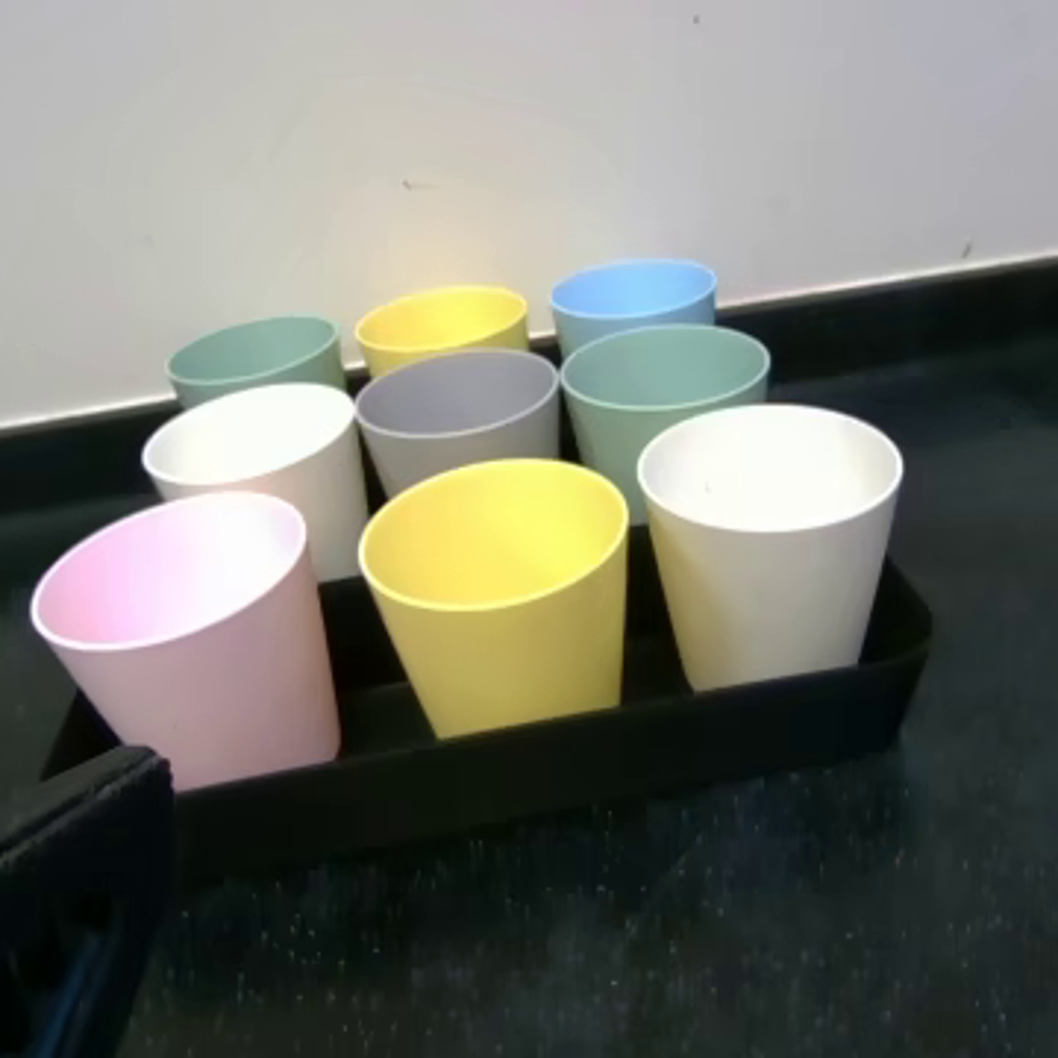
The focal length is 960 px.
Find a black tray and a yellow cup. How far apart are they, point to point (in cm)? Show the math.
Black tray: at (407, 789), depth ≈ 27.7 cm
Yellow cup: at (492, 548), depth ≈ 31.9 cm
Offset across the image ≈ 7.3 cm
Depth offset = 31.9 - 27.7 = 4.2 cm
Distance = √(offset across the image² + depth offset²) = √(7.3² + 4.2²) = 8.4 cm
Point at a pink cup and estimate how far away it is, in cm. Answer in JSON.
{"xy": [166, 574], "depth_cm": 31.4}
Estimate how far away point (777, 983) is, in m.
0.24
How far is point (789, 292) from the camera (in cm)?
53.1
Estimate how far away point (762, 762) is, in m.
0.30
